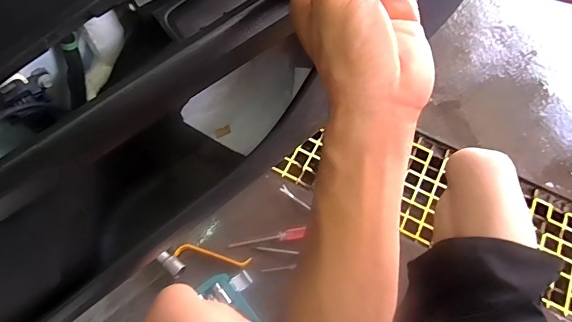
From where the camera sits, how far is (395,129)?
237 mm

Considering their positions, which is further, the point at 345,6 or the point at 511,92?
the point at 511,92

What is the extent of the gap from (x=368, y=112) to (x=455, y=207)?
1.588ft

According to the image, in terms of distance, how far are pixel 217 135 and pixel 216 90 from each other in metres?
0.064

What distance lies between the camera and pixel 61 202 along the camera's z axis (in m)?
0.375

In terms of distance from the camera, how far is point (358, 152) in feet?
0.797

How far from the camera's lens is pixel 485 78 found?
109.4cm

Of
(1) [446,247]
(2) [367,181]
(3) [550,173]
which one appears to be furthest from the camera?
(3) [550,173]

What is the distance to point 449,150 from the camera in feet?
3.337

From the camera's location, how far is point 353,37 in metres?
0.218

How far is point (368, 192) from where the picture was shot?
0.834 ft

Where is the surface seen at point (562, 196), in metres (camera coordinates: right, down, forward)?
(0.663, 0.086, 0.963)

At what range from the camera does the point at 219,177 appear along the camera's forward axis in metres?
0.528

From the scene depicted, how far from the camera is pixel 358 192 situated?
25.4cm

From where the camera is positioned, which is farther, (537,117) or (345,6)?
(537,117)

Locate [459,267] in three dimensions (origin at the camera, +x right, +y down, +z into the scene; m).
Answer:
(0.244, 0.149, 0.563)

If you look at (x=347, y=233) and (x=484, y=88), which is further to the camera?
(x=484, y=88)

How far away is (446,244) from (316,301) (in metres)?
0.365

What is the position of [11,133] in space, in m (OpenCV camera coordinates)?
(-0.212, -0.022, 0.306)

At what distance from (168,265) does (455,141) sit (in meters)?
0.775

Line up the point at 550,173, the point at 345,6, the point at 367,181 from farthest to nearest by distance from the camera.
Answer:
the point at 550,173
the point at 367,181
the point at 345,6

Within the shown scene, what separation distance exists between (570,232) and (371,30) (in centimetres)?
97.2

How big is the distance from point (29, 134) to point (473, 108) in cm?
104.7
